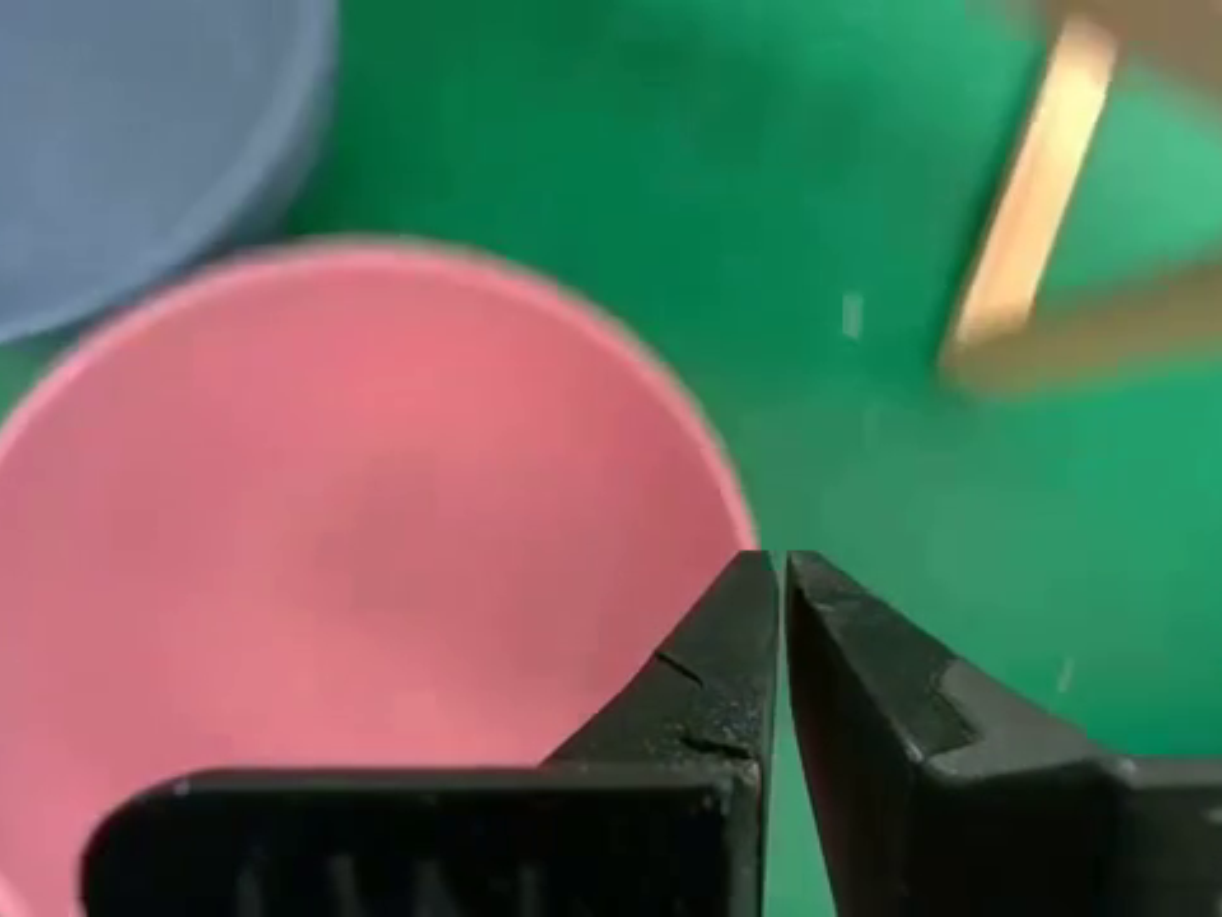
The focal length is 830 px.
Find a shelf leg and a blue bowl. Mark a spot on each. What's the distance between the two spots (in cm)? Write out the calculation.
Shelf leg: pixel (1037, 179), depth ≈ 25.3 cm
Blue bowl: pixel (85, 156), depth ≈ 22.2 cm
Difference in the image plane ≈ 26.9 cm
Depth difference = 25.3 − 22.2 = 3.1 cm
Total distance = √(difference in the image plane² + depth difference²) = √(26.9² + 3.1²) = 27.1 cm
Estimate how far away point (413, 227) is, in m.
0.235
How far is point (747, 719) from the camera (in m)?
0.065
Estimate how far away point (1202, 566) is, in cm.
26.9
